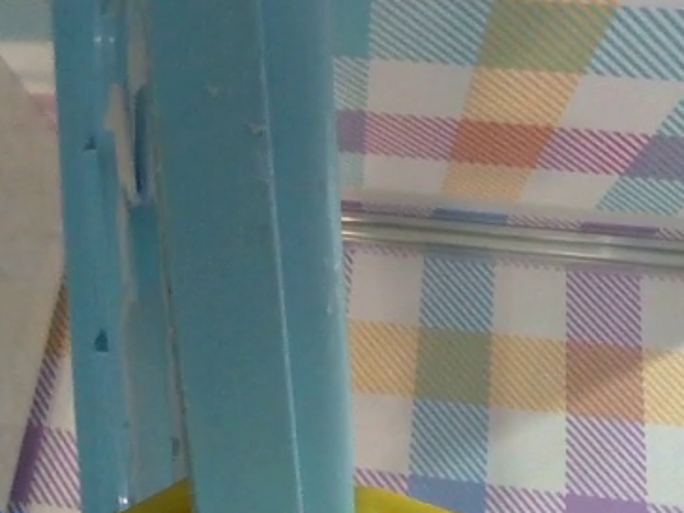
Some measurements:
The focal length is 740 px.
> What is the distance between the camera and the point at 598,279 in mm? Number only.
934
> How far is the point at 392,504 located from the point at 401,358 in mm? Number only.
831
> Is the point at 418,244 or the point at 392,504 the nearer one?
point at 392,504
